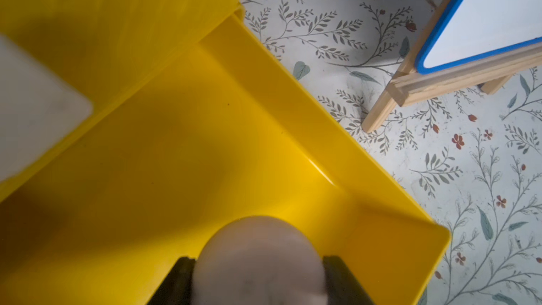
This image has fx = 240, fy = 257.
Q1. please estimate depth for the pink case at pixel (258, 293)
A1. 71 millimeters

